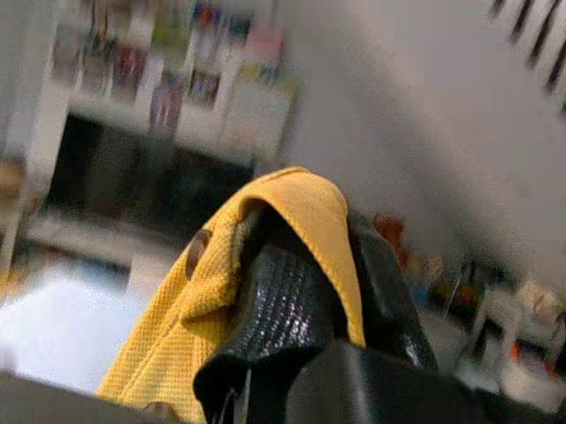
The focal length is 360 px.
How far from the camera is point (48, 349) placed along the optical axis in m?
0.500

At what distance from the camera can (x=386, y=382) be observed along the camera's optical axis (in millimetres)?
56

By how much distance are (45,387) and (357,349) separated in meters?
0.052

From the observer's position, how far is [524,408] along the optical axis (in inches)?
2.95

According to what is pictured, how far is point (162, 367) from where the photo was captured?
0.285ft

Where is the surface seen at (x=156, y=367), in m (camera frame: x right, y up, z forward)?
(-0.031, -0.040, 0.088)

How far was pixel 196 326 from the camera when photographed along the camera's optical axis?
2.61 inches

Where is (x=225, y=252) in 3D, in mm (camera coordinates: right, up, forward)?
(-10, -9, 67)

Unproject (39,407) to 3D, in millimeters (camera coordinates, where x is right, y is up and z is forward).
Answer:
(-39, -33, 59)

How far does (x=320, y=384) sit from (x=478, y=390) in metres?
0.039

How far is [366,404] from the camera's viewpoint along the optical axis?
0.054m

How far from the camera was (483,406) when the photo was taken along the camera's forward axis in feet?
0.234

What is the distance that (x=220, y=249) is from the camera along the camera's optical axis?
0.221 feet

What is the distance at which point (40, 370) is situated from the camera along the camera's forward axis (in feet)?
1.508
